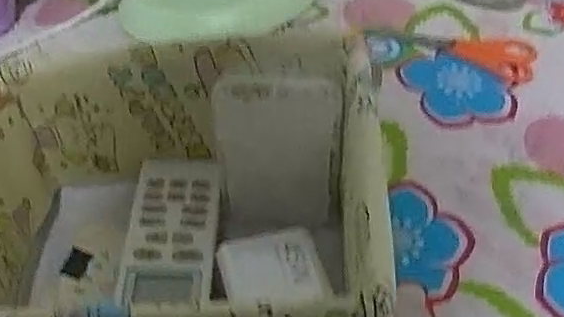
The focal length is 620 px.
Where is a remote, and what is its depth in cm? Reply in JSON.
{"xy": [170, 248], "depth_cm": 28.9}
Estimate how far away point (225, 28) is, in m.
0.45
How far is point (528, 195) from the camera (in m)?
0.33
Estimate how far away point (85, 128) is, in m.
0.32
